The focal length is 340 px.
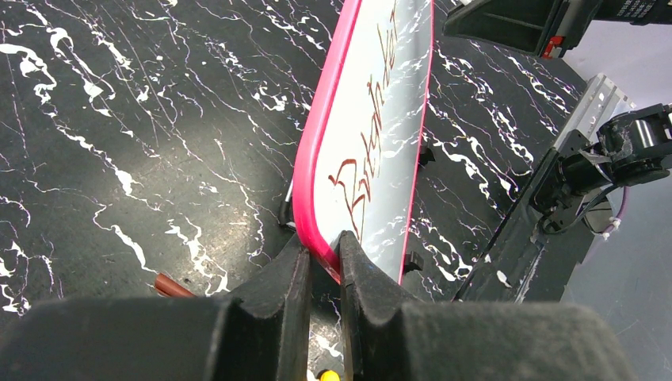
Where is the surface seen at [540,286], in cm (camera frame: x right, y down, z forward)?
(28.3, 12.3, 45.4)

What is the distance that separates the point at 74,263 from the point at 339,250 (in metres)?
0.289

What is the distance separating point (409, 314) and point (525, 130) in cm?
61.4

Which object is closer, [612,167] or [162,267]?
[162,267]

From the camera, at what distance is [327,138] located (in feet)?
0.367

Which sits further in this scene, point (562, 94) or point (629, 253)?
point (562, 94)

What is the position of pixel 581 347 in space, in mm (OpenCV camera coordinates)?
(23, 14, 31)

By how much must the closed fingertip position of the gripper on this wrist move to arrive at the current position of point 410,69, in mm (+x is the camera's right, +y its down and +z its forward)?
(62, -110, 103)

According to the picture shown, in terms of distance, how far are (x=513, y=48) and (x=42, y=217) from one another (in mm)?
440

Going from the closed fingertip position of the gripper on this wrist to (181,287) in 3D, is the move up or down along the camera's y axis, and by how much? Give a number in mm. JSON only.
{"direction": "down", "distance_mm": 68}

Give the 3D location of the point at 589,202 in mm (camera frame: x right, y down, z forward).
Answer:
(388, 12, 504)

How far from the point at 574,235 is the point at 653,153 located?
153mm

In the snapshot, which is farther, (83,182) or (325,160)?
(83,182)

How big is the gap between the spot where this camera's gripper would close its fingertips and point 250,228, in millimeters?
226

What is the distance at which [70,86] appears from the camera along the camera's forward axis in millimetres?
350

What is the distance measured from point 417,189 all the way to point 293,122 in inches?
7.04

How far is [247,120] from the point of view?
401 mm

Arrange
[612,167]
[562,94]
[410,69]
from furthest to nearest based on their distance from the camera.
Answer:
[562,94] → [612,167] → [410,69]

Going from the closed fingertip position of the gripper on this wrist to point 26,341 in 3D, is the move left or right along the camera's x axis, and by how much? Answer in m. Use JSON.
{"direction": "left", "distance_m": 0.027}

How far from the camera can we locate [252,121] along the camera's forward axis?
15.84 inches

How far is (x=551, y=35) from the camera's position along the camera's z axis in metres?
0.260

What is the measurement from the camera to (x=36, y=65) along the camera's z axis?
34.7 centimetres

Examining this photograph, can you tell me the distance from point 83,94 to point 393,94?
12.88 inches

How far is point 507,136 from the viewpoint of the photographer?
532mm

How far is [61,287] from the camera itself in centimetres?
29.1

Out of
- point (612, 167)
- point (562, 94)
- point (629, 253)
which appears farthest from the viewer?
point (562, 94)

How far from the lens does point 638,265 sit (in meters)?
0.531
